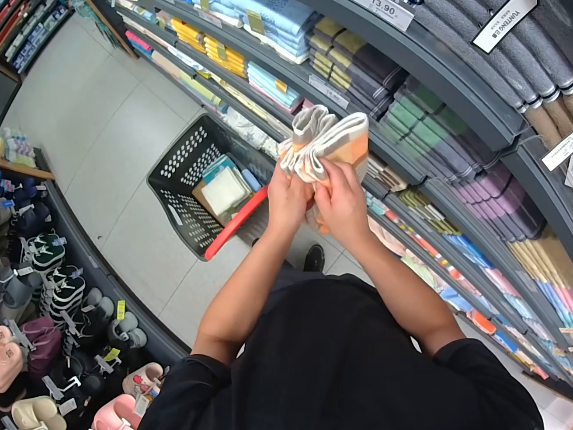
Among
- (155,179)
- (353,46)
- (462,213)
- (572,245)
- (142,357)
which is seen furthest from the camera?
(142,357)

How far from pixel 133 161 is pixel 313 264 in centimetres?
181.3

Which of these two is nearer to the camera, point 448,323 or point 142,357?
point 448,323

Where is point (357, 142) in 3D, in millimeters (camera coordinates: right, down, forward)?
(124, -130, 457)

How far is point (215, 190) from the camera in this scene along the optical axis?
1363mm

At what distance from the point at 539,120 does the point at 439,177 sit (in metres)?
0.269

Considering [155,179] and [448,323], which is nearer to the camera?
[448,323]

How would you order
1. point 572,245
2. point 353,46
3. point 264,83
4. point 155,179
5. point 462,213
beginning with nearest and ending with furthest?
1. point 572,245
2. point 353,46
3. point 462,213
4. point 264,83
5. point 155,179

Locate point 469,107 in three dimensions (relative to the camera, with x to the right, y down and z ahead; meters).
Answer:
(0.206, -0.128, 0.239)

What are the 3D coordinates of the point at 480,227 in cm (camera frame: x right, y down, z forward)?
(44.5, 2.7, 50.1)

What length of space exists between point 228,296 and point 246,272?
0.049 metres

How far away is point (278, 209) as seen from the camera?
0.417 metres

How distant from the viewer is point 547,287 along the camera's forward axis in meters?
0.434

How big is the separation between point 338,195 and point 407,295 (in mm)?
189

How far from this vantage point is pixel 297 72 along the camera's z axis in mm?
523

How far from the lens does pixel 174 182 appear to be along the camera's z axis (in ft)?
4.032

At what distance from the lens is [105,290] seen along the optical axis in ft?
4.847

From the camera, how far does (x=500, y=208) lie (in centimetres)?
39.6

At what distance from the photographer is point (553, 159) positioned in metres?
0.187

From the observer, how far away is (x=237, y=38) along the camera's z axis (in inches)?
21.51

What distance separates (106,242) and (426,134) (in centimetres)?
210.8

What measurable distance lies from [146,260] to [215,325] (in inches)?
60.00

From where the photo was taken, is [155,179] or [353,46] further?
[155,179]
